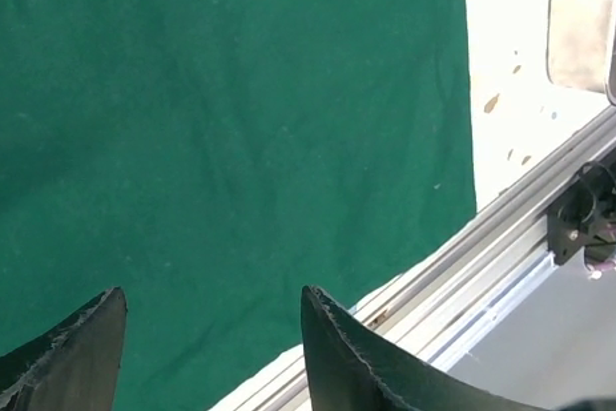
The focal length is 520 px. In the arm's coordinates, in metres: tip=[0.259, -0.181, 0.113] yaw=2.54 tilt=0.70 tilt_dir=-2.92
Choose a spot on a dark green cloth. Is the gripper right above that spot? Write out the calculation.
Dark green cloth: at (185, 96)
Going straight down, the gripper lands at: (109, 194)
Error right in the picture ≈ 0.038 m
Error up in the picture ≈ 0.040 m
Picture right, in the arm's axes = (cos(yaw), sin(yaw)) = (cos(2.54), sin(2.54)) = (-0.824, 0.566)
Picture up, in the arm's axes = (-sin(yaw), cos(yaw)) = (-0.566, -0.824)
Move = error right × picture right + error up × picture up = 0.038 × (-0.824, 0.566) + 0.040 × (-0.566, -0.824) = (-0.054, -0.011) m
Goal = tip + move = (0.259, -0.181) + (-0.054, -0.011) = (0.205, -0.192) m
Length of the move = √((-0.054)² + (-0.011)²) = 0.055 m
Lined up (within 0.02 m)? 0.055 ≥ 0.02, so no
